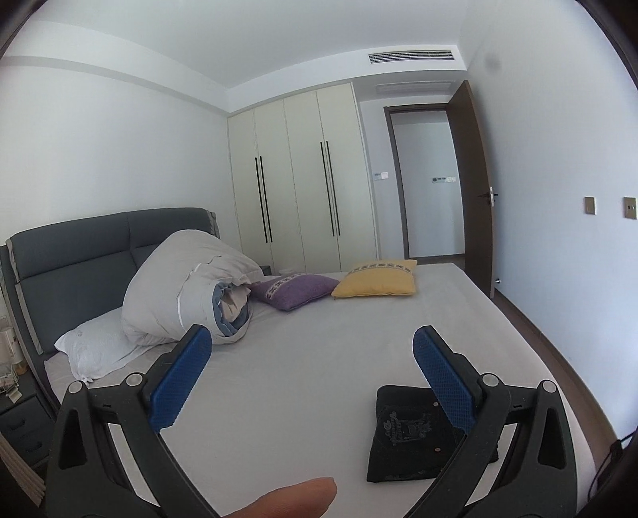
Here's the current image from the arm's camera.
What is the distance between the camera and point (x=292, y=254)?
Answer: Measured from the camera, point (x=292, y=254) is 10.6 ft away.
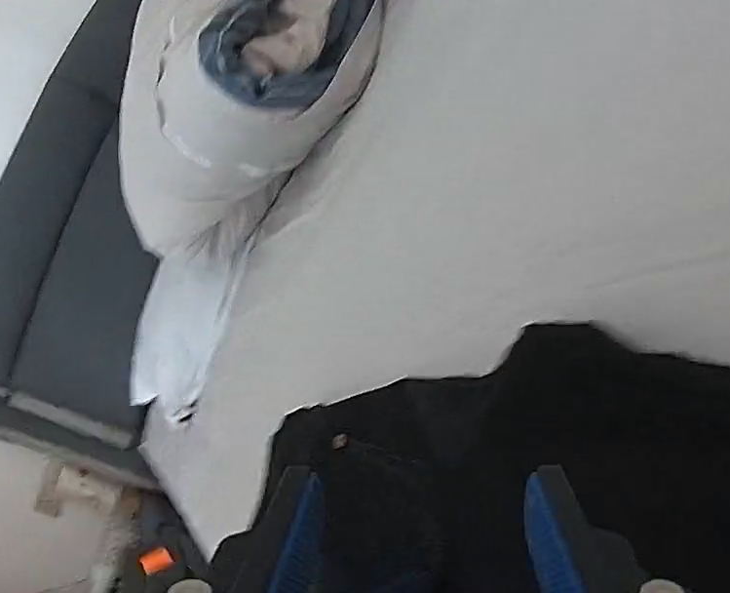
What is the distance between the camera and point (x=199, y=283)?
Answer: Measured from the camera, point (x=199, y=283) is 4.5 ft away.
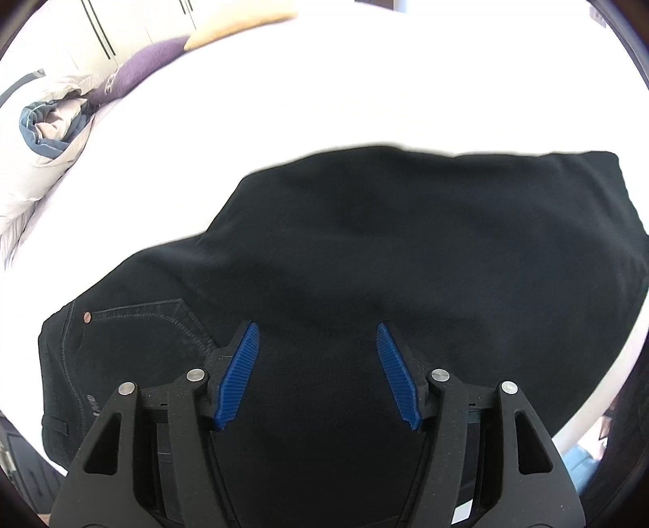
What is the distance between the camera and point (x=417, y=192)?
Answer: Measured from the camera, point (x=417, y=192) is 0.6 ft away.
